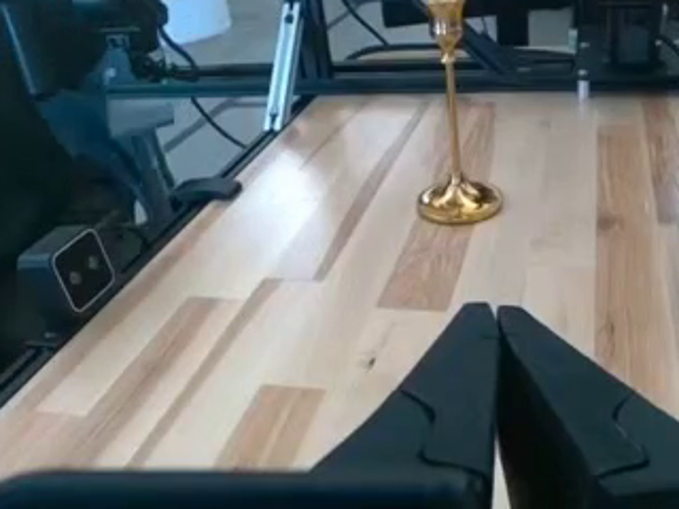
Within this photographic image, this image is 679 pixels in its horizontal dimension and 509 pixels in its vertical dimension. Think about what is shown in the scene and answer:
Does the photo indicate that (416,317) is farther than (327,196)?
No

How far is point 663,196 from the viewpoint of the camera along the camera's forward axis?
1.631ft

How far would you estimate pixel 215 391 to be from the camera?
39.4cm

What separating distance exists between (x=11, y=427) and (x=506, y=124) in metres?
0.48

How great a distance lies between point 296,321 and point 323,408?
83 mm

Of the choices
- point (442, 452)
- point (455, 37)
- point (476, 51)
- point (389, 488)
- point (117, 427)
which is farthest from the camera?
point (476, 51)

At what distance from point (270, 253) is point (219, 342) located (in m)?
0.10

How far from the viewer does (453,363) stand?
81 mm

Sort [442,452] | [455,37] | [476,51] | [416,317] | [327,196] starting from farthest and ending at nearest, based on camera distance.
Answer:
1. [476,51]
2. [327,196]
3. [455,37]
4. [416,317]
5. [442,452]

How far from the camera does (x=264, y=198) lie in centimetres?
59.8

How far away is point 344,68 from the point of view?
0.83 meters

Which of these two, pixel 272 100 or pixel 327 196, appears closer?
pixel 327 196

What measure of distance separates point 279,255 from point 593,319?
227 millimetres

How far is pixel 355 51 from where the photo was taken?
867 millimetres

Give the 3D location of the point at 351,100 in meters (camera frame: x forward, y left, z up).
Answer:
(0.781, -0.015, 0.175)

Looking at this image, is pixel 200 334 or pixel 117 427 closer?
pixel 117 427

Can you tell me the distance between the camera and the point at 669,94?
2.179 feet

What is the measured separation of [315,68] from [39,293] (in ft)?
1.48

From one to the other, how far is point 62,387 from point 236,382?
0.10m

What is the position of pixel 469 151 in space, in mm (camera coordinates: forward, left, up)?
(618, -120, 94)

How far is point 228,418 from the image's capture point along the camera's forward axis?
37.4 cm

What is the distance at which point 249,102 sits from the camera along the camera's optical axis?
0.84 meters

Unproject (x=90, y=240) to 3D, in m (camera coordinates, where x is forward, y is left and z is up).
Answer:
(0.473, 0.160, 0.010)
